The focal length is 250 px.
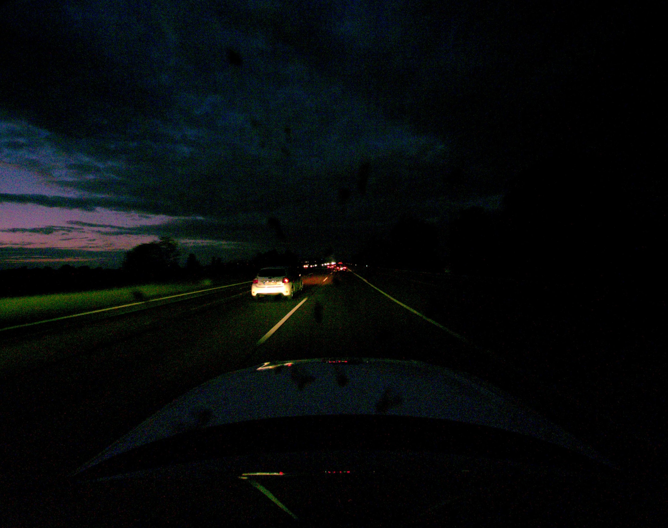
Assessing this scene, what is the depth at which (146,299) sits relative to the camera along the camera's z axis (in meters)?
11.9

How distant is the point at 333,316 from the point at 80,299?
9670mm

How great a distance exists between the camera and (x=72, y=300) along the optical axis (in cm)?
898

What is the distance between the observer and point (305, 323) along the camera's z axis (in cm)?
648

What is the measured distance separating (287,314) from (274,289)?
187 cm

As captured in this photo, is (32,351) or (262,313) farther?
(262,313)

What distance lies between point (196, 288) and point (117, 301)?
612 cm

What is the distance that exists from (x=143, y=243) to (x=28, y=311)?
4333cm

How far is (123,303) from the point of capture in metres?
10.7

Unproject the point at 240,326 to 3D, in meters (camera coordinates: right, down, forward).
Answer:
(-2.45, 1.59, 6.27)

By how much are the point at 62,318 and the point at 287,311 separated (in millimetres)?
6977

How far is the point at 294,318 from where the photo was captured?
280 inches

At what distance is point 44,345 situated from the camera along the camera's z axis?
394 cm

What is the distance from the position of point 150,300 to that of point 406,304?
1143 centimetres

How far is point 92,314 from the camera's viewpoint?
8.37 m

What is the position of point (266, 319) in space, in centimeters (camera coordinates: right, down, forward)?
(-204, 158, 710)

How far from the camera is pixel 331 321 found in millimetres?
6567

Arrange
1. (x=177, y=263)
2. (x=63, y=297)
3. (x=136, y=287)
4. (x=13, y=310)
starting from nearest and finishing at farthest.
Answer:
(x=13, y=310), (x=63, y=297), (x=136, y=287), (x=177, y=263)

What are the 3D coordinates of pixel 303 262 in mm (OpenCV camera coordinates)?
(-10950, 50, 77167)

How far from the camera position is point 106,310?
911cm

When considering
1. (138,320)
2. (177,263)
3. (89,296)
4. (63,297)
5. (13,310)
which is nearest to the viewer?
(138,320)

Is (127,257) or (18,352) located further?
(127,257)

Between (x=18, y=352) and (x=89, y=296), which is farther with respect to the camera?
(x=89, y=296)
